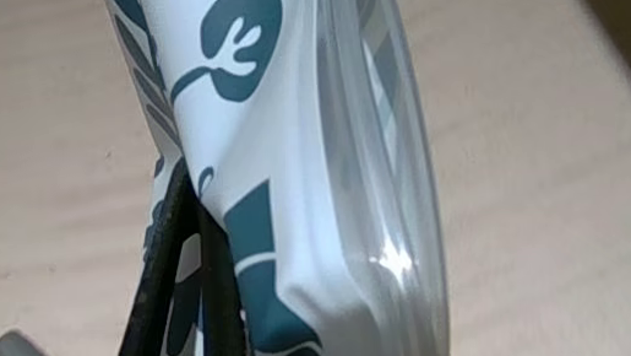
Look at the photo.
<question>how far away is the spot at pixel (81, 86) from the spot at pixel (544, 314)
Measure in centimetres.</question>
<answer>13.6 cm.</answer>
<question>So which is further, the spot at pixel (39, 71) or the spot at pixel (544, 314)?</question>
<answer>The spot at pixel (39, 71).</answer>
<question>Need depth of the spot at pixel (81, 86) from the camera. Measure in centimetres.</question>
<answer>22.4 cm.</answer>
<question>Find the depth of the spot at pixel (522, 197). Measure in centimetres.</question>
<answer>20.1 cm.</answer>
